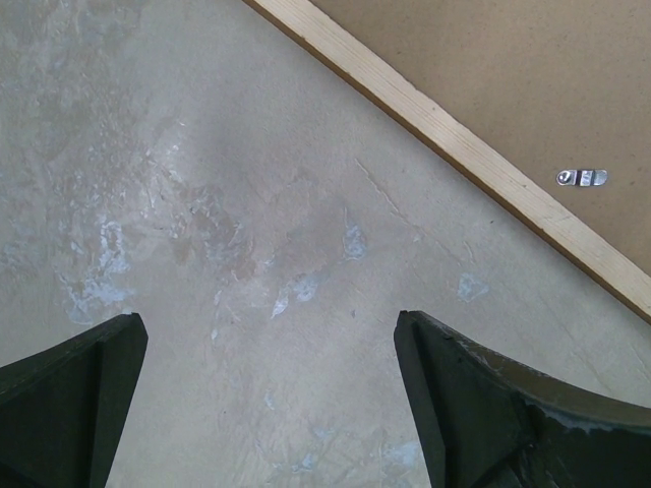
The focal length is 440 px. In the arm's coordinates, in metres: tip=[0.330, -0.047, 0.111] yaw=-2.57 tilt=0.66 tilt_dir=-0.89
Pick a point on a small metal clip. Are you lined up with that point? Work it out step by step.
Small metal clip: pixel (581, 177)
Where the gripper would land if lowered vertically: (294, 264)
Offset right in the image ≈ 0.144 m
Offset up in the image ≈ 0.049 m
Image right, in the arm's axes = (cos(yaw), sin(yaw)) = (cos(-2.57), sin(-2.57)) = (-0.841, -0.541)
Image up, in the arm's axes = (-sin(yaw), cos(yaw)) = (0.541, -0.841)
Move = offset right · image right + offset up · image up = 0.144 · (-0.841, -0.541) + 0.049 · (0.541, -0.841) = (-0.095, -0.119) m
Goal = tip + move = (0.330, -0.047) + (-0.095, -0.119) = (0.235, -0.166) m
Distance to move = √((-0.095)² + (-0.119)²) = 0.152 m
Lined up (within 0.02 m)? 0.152 ≥ 0.02, so no
